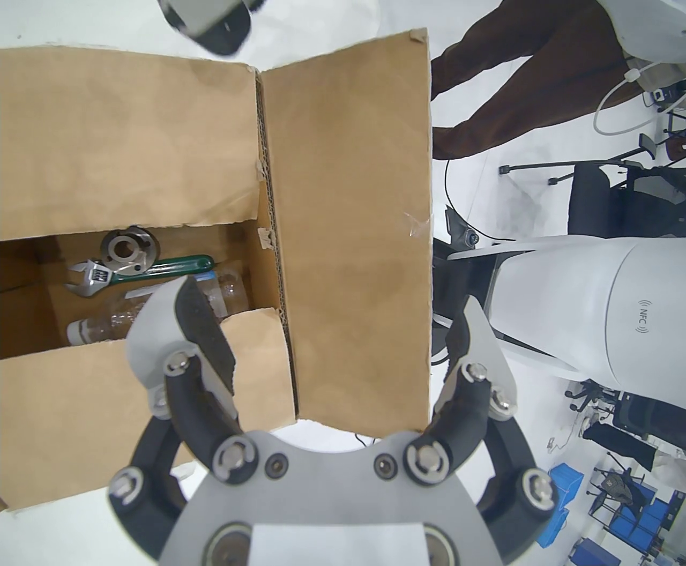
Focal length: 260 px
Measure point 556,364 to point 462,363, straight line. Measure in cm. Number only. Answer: 45.7
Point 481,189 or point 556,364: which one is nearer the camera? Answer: point 556,364
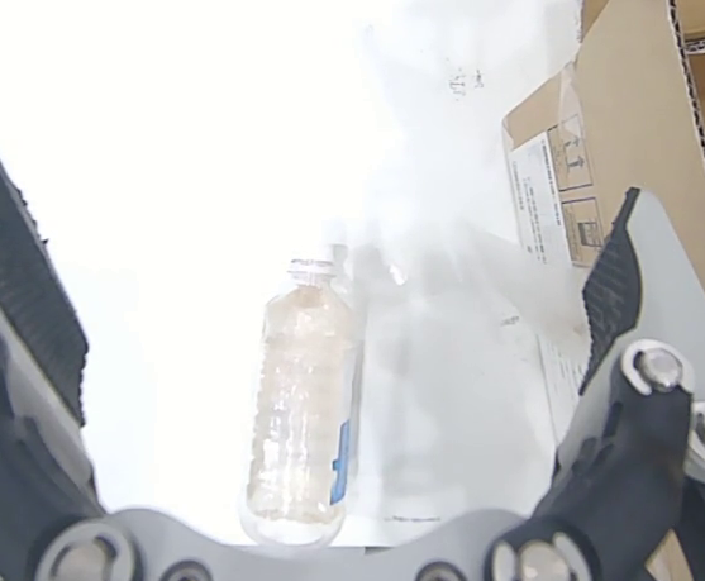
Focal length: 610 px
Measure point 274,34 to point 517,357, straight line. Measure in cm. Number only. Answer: 28.5
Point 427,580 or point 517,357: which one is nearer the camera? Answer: point 427,580
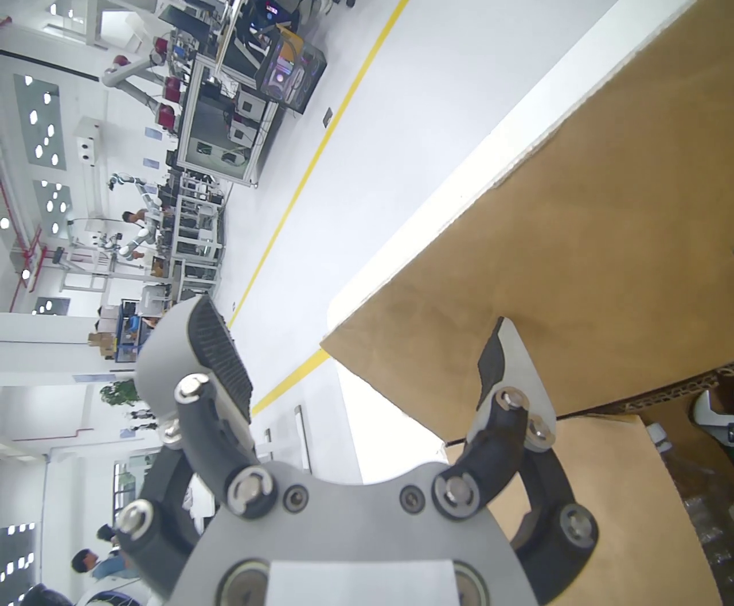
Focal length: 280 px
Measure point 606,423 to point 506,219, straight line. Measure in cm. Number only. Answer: 12.0
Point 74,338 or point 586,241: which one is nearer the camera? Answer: point 586,241
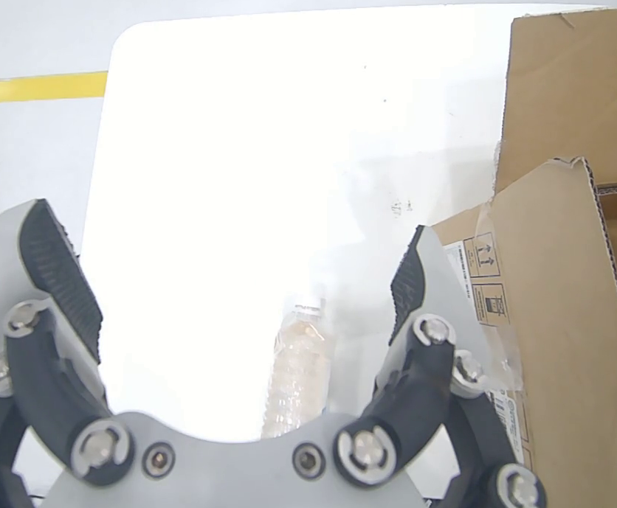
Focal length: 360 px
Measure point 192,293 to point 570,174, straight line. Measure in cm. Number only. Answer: 36.8
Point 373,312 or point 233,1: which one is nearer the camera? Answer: point 373,312
